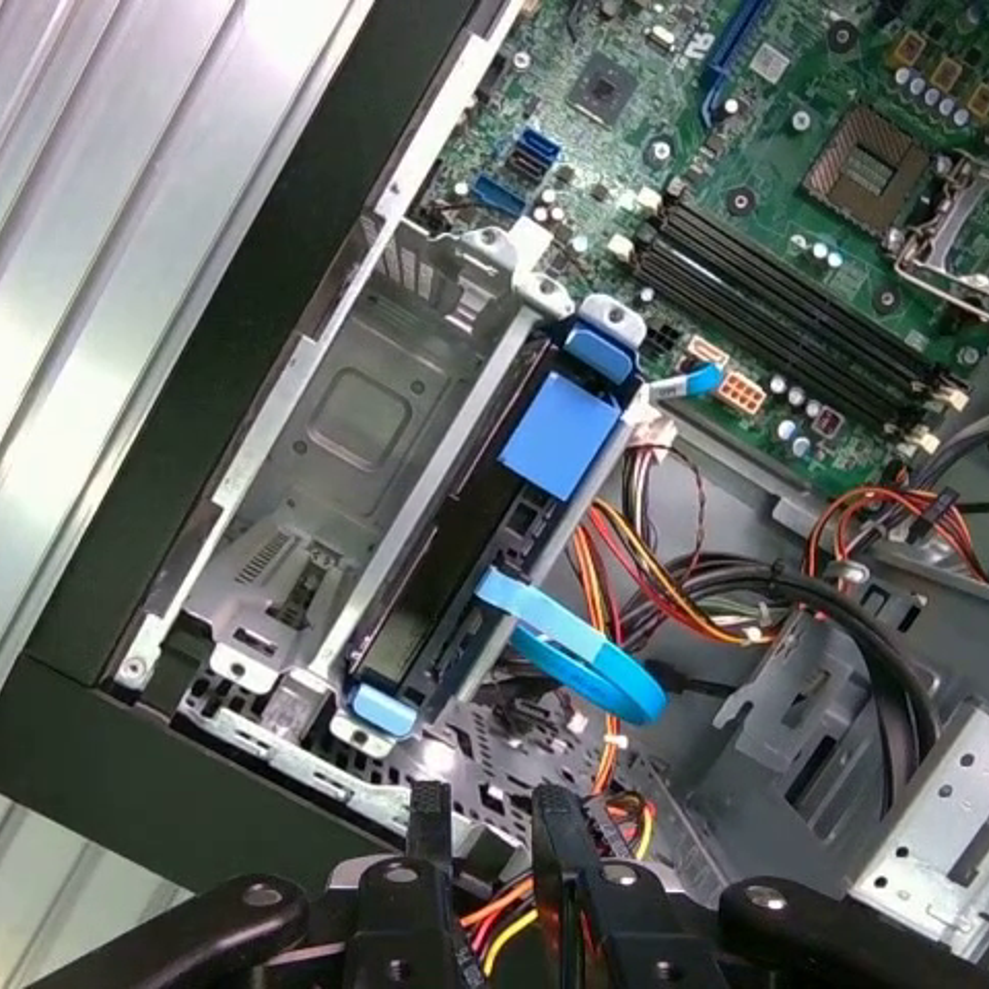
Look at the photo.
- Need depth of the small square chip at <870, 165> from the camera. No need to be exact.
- 33 cm.
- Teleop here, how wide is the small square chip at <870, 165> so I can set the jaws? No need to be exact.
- 4 cm.
